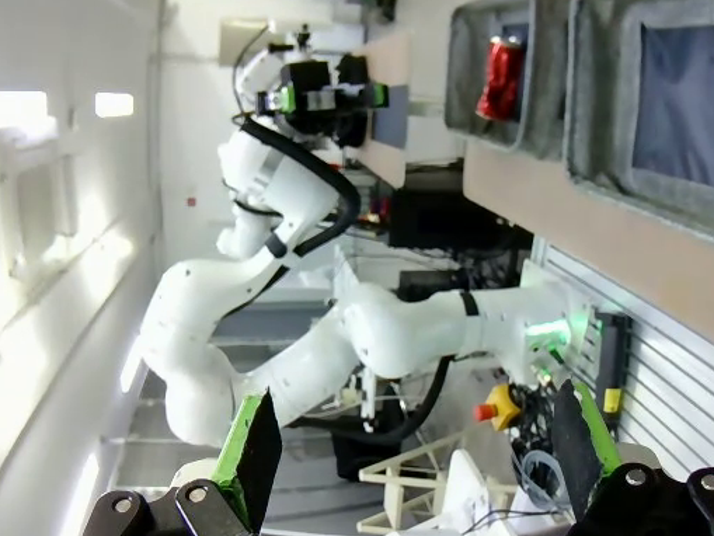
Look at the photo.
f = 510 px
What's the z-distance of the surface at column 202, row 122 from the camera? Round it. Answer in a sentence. The depth of the surface at column 202, row 122 is 5.7 meters.
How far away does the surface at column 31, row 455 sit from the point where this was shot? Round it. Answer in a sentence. The distance between the lens and the surface at column 31, row 455 is 2.3 meters.
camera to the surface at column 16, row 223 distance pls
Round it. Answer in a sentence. Measured from the camera, the surface at column 16, row 223 is 2.3 meters away.
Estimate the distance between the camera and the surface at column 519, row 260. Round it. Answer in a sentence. The range from the camera to the surface at column 519, row 260 is 2.3 meters.
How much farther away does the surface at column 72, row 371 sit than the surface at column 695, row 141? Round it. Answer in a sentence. The range offset of the surface at column 72, row 371 beyond the surface at column 695, row 141 is 2.6 meters.
